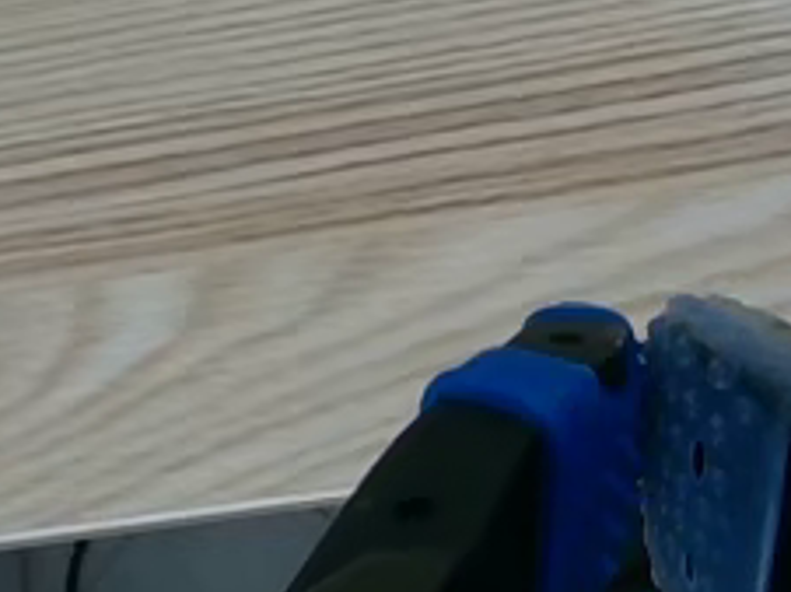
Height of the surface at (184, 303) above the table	0 millimeters
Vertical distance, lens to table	182 millimeters
